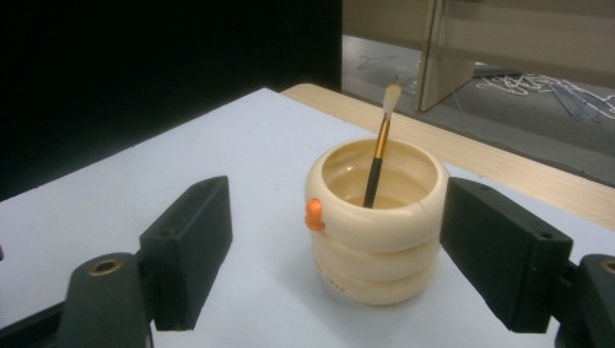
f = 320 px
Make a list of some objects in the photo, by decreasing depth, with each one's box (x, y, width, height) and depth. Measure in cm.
paintbrush: [363, 84, 39, 125], 24.0 cm
cream ceramic cup: [305, 138, 143, 166], 20.2 cm

